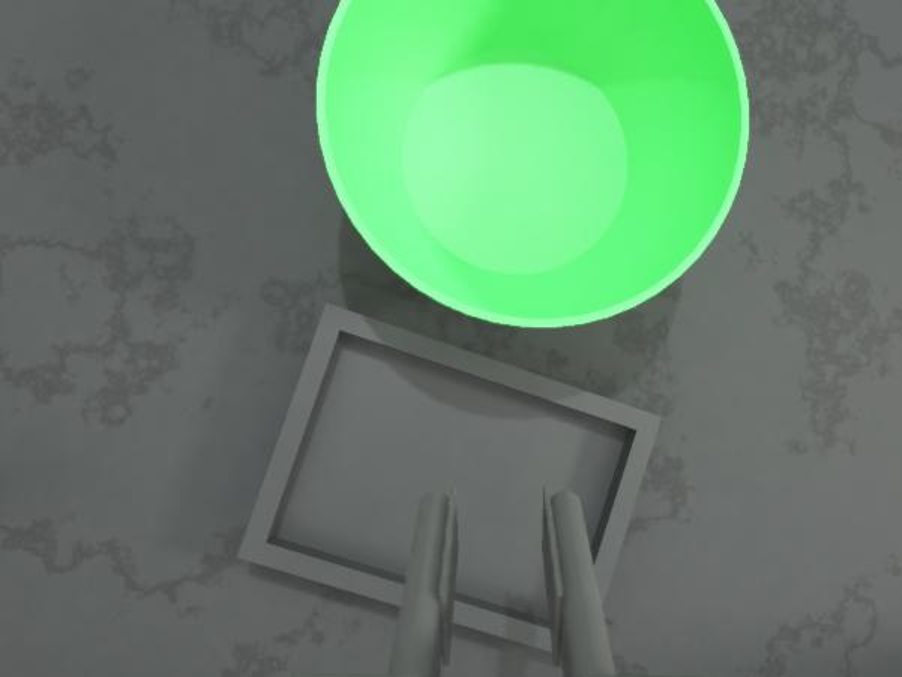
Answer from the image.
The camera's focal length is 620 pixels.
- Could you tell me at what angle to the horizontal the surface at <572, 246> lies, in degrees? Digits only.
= 0
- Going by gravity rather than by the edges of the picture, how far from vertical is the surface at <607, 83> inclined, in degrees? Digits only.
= 40
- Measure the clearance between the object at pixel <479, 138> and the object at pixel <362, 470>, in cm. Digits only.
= 1.6
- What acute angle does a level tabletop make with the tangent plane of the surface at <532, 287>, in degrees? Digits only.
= 54
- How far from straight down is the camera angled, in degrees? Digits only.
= 5
